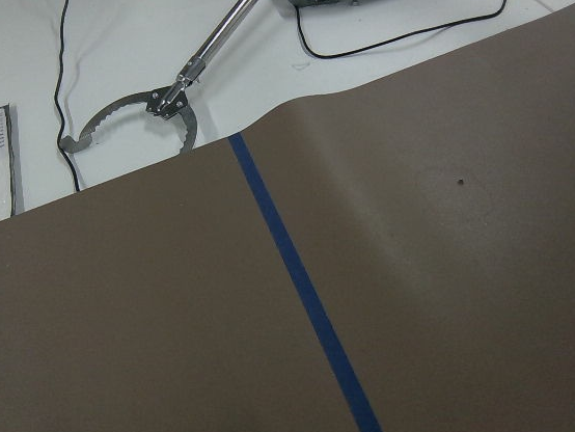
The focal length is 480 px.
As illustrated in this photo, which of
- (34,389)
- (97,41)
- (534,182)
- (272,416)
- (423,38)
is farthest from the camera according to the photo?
(97,41)

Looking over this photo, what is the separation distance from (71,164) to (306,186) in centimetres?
31.0

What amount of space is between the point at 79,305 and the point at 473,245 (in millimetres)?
245

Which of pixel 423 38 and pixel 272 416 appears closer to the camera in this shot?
pixel 272 416

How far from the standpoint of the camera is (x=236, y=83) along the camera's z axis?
562 mm

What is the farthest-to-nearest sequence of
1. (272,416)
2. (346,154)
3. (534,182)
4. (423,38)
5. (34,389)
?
(423,38), (346,154), (534,182), (34,389), (272,416)

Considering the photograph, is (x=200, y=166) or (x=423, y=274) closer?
(x=423, y=274)

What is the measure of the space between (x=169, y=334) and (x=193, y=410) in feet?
0.154

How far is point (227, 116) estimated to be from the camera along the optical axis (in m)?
0.532

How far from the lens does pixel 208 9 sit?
2.153ft

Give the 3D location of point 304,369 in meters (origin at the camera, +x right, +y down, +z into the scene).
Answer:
(0.009, 0.083, 0.260)

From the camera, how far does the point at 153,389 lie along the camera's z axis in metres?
0.264

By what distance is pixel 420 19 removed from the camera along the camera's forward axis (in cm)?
58.8

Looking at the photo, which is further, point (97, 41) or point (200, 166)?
point (97, 41)

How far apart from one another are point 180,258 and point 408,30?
1.387 feet

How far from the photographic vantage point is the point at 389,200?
1.036 feet

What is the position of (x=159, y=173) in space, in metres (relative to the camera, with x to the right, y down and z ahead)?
(-0.095, -0.031, 0.356)

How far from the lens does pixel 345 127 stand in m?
0.357

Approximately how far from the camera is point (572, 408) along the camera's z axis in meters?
0.234

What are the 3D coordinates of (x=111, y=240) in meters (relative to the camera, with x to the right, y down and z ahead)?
(-0.121, 0.017, 0.327)

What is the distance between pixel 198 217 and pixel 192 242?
20mm

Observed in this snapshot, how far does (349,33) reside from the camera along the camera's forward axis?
1.931 feet

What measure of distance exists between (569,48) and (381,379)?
297mm
